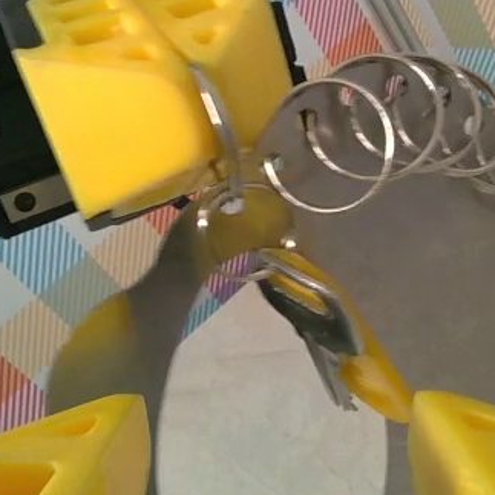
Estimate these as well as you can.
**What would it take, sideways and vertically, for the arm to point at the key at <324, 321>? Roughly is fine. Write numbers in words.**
right: one centimetre, up: zero centimetres

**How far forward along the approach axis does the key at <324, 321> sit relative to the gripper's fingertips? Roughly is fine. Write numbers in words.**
two centimetres

